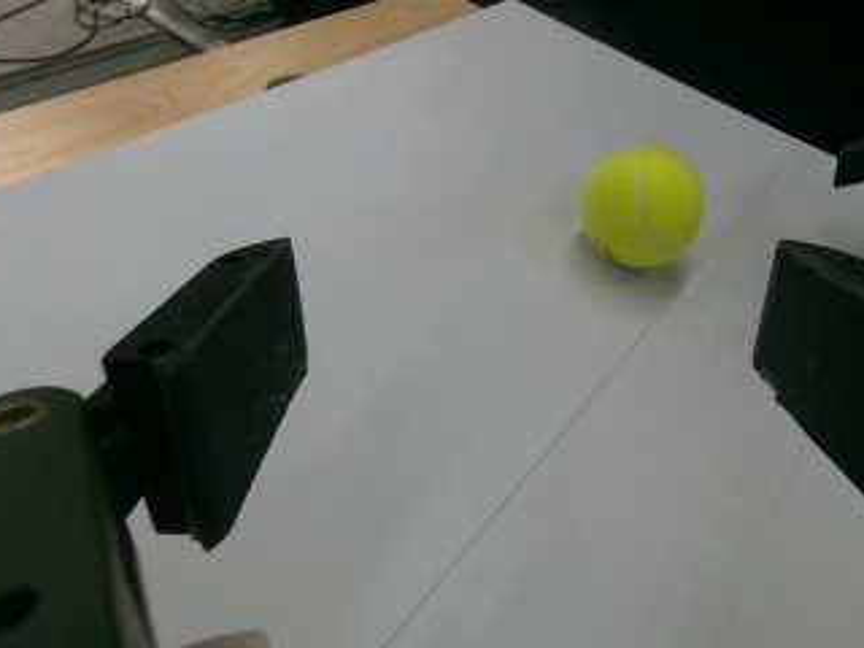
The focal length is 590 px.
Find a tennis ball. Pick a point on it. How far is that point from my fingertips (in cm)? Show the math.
Where the fingertips would meet: pixel (519, 298), depth ≈ 10.8 cm
Tennis ball: pixel (643, 195), depth ≈ 29.9 cm
Ahead = object depth − fingertip depth = 29.9 − 10.8 = 19.1 cm
Right of the fingertips ≈ 7.2 cm
Down from the fingertips ≈ -6.1 cm
Total distance = √(ahead² + right² + down²) = √(19.1² + 7.2² + (-6.1)²) = 21.3 cm
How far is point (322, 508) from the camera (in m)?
0.220
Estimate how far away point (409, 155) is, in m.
0.378
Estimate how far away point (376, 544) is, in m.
0.215
